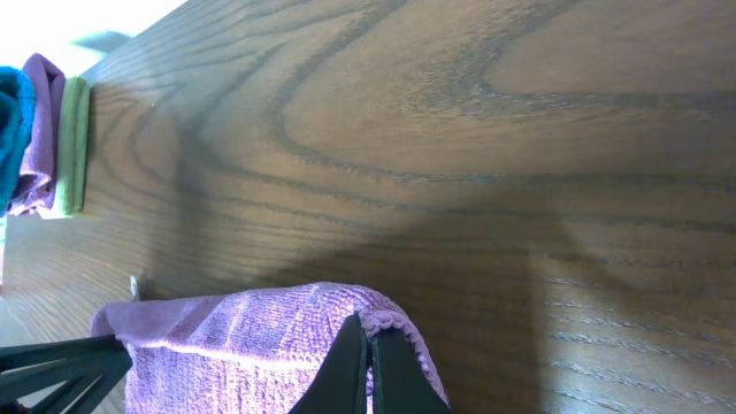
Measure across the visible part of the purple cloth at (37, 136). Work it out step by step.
Physical size ≈ 16.2 cm
Opposite edges: (30, 212), (45, 59)
Size in pixels = √((45 - 30)² + (212 - 59)²) = 154 px
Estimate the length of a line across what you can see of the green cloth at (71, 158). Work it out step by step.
Physical size ≈ 15.0 cm
Opposite edges: (63, 216), (82, 79)
Size in pixels = √((82 - 63)² + (216 - 79)²) = 138 px
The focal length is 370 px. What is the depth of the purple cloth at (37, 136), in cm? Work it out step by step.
Depth = focal length · physical size / size in pixels = 370 · 16.2 / 154 = 38.9 cm
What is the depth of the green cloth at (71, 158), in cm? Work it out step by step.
Depth = focal length · physical size / size in pixels = 370 · 15.0 / 138 = 40.2 cm
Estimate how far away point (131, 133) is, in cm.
32.8
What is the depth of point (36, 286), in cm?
53.1
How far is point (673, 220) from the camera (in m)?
0.096
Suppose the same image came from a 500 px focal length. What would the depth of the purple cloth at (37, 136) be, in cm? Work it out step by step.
Depth = focal length · physical size / size in pixels = 500 · 16.2 / 154 = 52.6 cm
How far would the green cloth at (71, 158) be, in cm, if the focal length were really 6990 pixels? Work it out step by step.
Depth = focal length · physical size / size in pixels = 6990 · 15.0 / 138 = 759.8 cm
